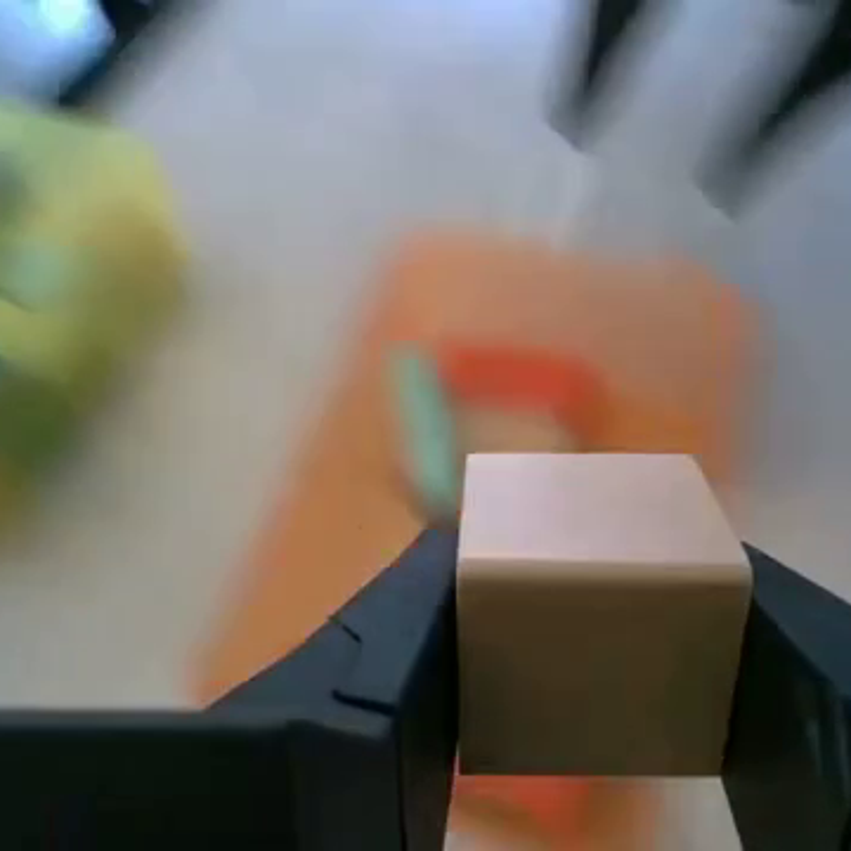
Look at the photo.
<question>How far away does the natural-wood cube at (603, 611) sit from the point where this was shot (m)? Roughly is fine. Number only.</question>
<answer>0.08</answer>
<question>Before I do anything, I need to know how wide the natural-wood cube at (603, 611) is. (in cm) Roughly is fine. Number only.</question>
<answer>3</answer>
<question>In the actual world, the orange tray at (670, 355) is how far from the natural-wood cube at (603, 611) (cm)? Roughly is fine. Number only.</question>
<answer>22</answer>
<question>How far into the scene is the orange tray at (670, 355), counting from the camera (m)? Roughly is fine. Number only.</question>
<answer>0.29</answer>
